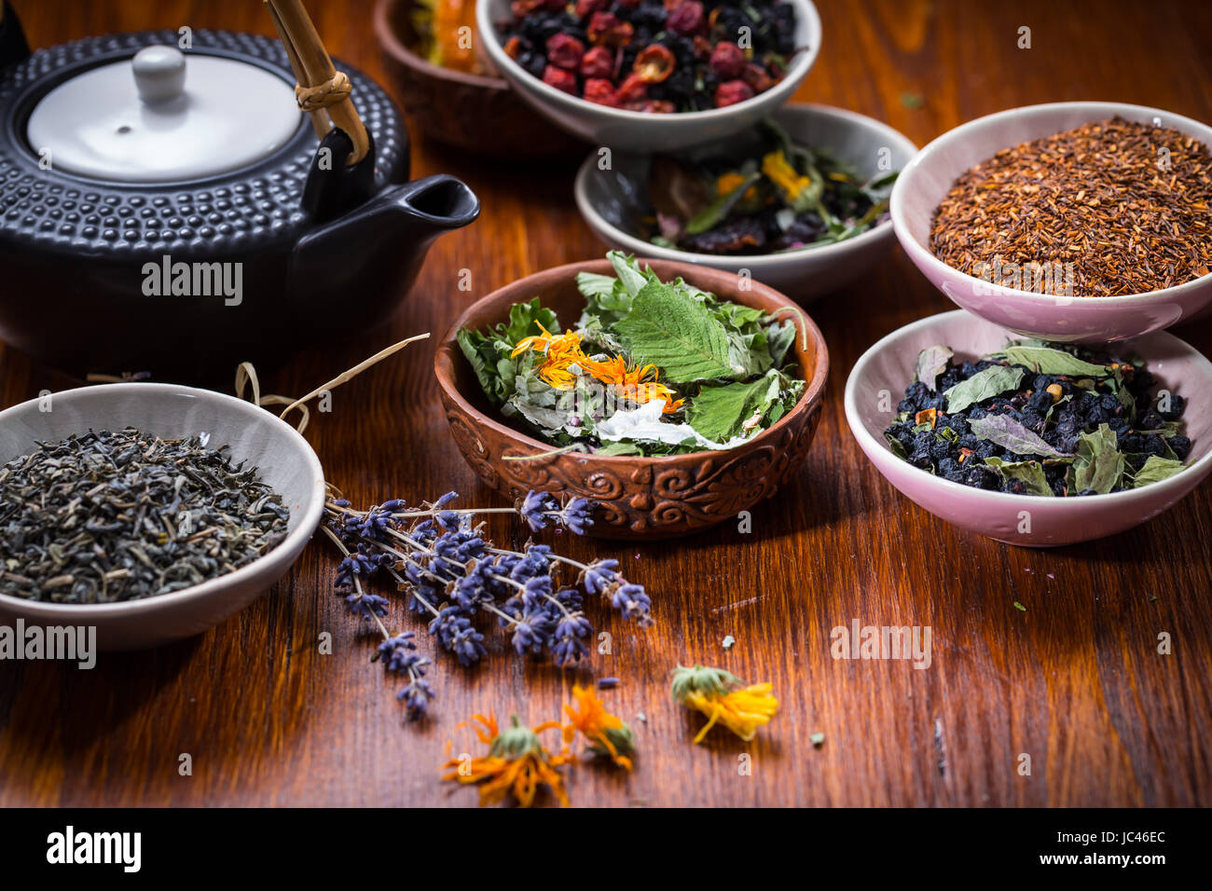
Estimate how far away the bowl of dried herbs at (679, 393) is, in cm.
71.5
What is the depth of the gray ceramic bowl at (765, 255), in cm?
84.0
